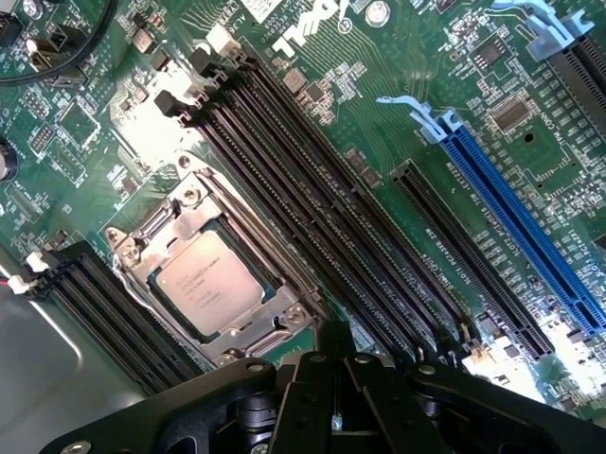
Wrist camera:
**Question:** Give me the depth of the board near [398, 113]. I need it in cm. Just the number.
**Answer:** 13.6

**Question:** What's the z-distance of the spot at pixel [329, 155] from the camera? I need it in cm. Just the number.
**Answer:** 14.0

**Question:** How far into the scene is the spot at pixel [63, 305], counting from the camera? I need it in cm. Just the number.
**Answer:** 19.7

**Question:** Is it the case that the spot at pixel [240, 239] is closer to the camera than the spot at pixel [494, 136]?
**Answer:** No.

**Question:** Relative to the camera, is the spot at pixel [429, 355] nearer than the spot at pixel [460, 410]?
**Answer:** No.

**Question:** What is the distance between the camera and the spot at pixel [578, 101]? I need it in cm. Just the number.
**Answer:** 12.2

**Question:** If you measured straight from the board near [398, 113] to the spot at pixel [329, 155] with a ruler, what would you get? I need it in cm. Just the number.
**Answer:** 2.9

